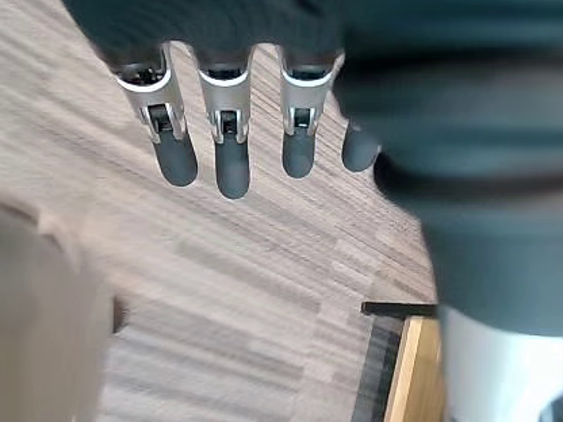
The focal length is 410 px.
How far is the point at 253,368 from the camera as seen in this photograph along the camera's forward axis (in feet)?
2.057

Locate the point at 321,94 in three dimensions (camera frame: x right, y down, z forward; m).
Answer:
(0.014, -0.040, 0.146)

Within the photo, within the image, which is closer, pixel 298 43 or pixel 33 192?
pixel 298 43

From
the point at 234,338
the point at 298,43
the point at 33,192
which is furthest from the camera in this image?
the point at 234,338

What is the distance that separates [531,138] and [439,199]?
0.014 metres

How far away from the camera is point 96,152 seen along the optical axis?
52.7 cm

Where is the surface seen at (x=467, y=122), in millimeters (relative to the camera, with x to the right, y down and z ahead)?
(22, -10, 50)

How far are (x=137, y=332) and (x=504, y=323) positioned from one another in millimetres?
539

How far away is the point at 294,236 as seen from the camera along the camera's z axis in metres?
0.705

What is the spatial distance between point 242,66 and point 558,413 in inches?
4.57

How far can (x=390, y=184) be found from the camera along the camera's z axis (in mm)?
65

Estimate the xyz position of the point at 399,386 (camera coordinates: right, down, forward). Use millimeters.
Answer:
(208, 309, 700)

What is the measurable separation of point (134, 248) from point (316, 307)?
33.8 cm

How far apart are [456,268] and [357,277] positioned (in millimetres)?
739

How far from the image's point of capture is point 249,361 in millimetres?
624

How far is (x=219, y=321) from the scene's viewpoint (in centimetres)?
60.3

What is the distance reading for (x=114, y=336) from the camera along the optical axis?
20.11 inches

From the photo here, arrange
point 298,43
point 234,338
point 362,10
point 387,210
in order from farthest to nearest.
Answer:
1. point 387,210
2. point 234,338
3. point 298,43
4. point 362,10

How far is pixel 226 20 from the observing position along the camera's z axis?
0.076 meters

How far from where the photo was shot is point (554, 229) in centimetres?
5.1

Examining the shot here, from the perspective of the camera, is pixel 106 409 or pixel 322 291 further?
pixel 322 291

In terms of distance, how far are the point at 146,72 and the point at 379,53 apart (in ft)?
0.268

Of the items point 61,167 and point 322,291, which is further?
point 322,291
